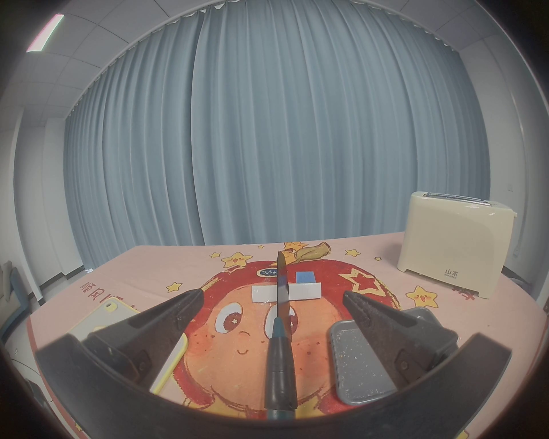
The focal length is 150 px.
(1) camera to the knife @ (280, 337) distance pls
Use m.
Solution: about 0.111m
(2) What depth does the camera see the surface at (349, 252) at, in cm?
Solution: about 36.3cm
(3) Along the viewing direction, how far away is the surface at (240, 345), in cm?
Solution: about 15.3cm
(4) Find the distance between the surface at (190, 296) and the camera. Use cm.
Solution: about 7.8cm
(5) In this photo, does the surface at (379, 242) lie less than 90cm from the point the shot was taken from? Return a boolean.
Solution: true
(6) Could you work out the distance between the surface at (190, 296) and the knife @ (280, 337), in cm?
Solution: about 8.8cm
